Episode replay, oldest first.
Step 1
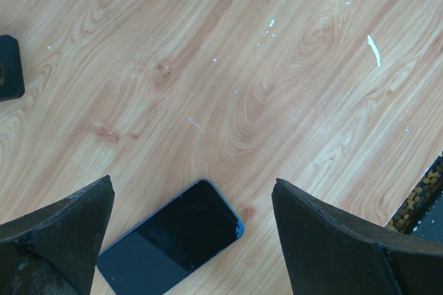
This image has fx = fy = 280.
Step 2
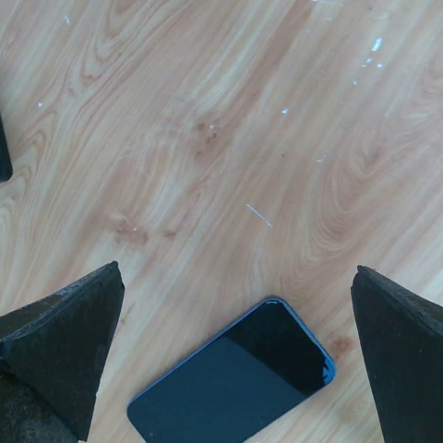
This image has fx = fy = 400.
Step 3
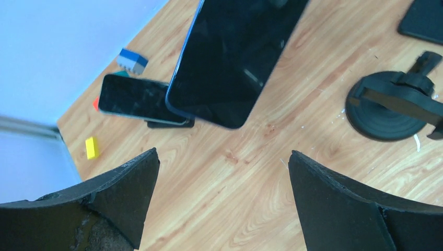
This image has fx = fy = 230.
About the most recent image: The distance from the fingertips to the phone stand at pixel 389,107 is 16.6 centimeters.
